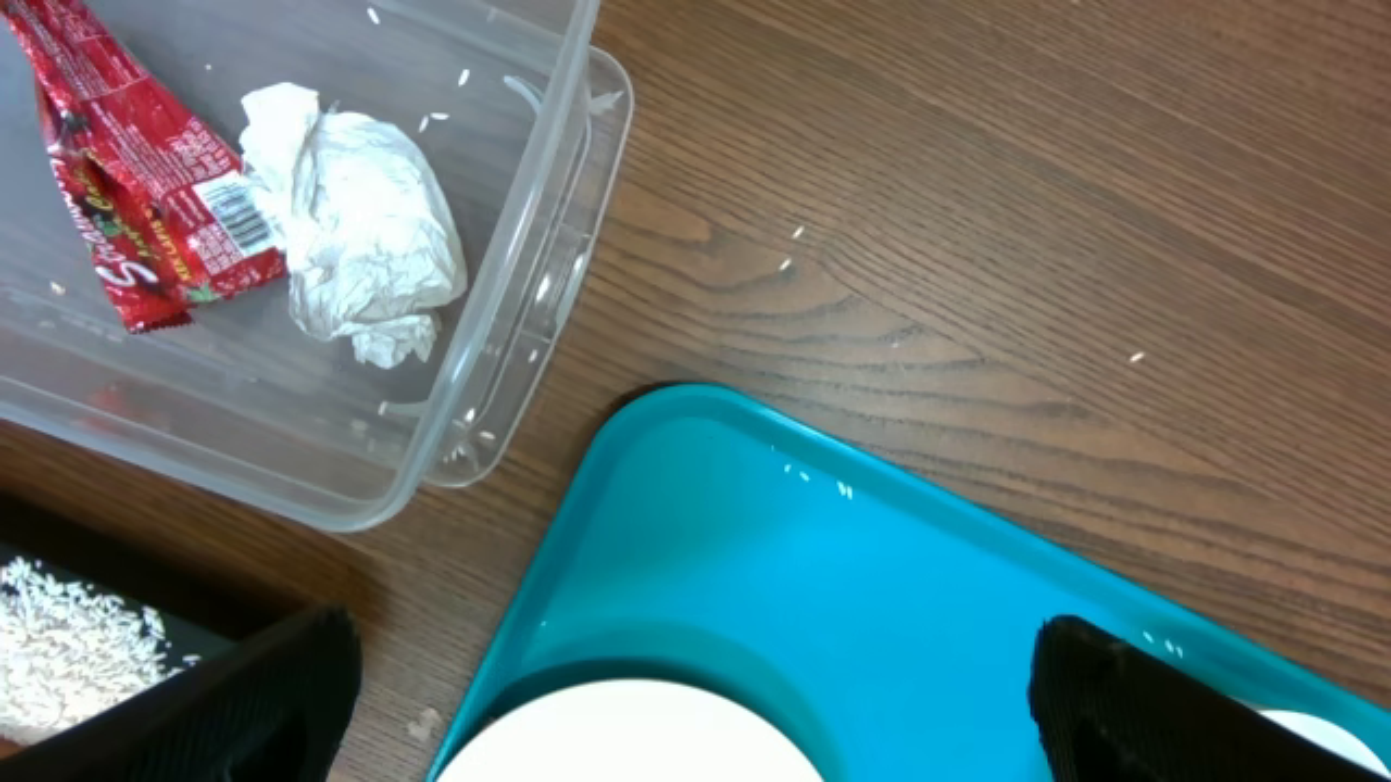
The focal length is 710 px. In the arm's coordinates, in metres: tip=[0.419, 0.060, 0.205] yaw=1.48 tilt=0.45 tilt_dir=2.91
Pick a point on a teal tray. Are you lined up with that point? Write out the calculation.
Teal tray: pixel (761, 572)
Going straight down, the gripper lands at: (665, 465)
Error right in the picture ≈ 0.042 m
Error up in the picture ≈ -0.047 m
Picture right, in the arm's axes = (cos(yaw), sin(yaw)) = (cos(1.48), sin(1.48)) = (0.091, 0.996)
Picture up, in the arm's axes = (-sin(yaw), cos(yaw)) = (-0.996, 0.091)
Move = error right × picture right + error up × picture up = 0.042 × (0.091, 0.996) + (-0.047) × (-0.996, 0.091) = (0.051, 0.038) m
Goal = tip + move = (0.419, 0.060) + (0.051, 0.038) = (0.470, 0.098) m
Distance to move = √(0.051² + 0.038²) = 0.064 m
Lined up (within 0.02 m)? 0.064 ≥ 0.02, so no
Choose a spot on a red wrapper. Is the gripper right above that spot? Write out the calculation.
Red wrapper: pixel (146, 170)
Going straight down, the gripper lands at: (665, 465)
Error right in the picture ≈ -0.191 m
Error up in the picture ≈ 0.112 m
Picture right, in the arm's axes = (cos(yaw), sin(yaw)) = (cos(1.48), sin(1.48)) = (0.091, 0.996)
Picture up, in the arm's axes = (-sin(yaw), cos(yaw)) = (-0.996, 0.091)
Move = error right × picture right + error up × picture up = -0.191 × (0.091, 0.996) + 0.112 × (-0.996, 0.091) = (-0.129, -0.180) m
Goal = tip + move = (0.419, 0.060) + (-0.129, -0.180) = (0.290, -0.120) m
Distance to move = √((-0.129)² + (-0.180)²) = 0.221 m
Lined up (within 0.02 m)? 0.221 ≥ 0.02, so no
